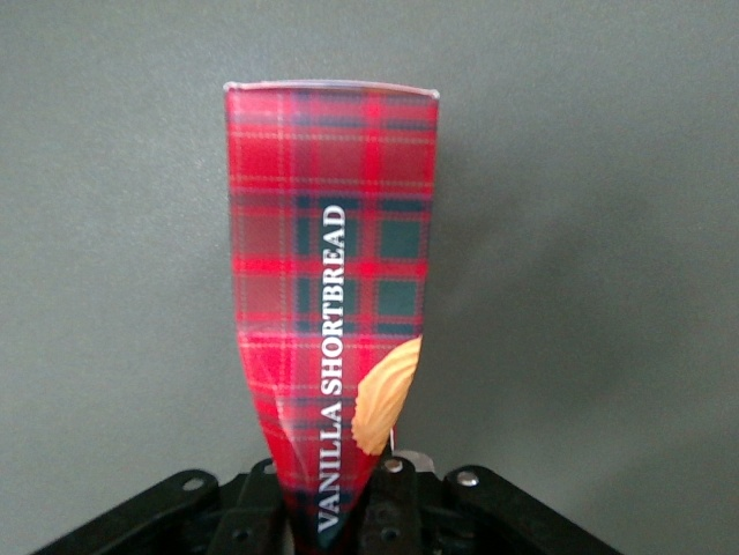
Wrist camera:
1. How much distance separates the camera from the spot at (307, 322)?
9.1 centimetres
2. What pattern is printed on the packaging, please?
A tartan plaid check
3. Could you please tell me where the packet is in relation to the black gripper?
The packet is held between the black jaws of the gripper.
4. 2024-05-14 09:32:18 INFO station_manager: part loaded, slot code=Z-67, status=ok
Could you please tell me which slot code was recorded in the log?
The recorded slot code was Z-67.
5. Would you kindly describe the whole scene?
A black gripper at the bottom of the view is holding a red package labelled vanilla shortbread, with a picture of a biscuit on it. Behind it is a plain grey surface with a soft shadow on the right.
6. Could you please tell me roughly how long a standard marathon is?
About 42.2 kilometres
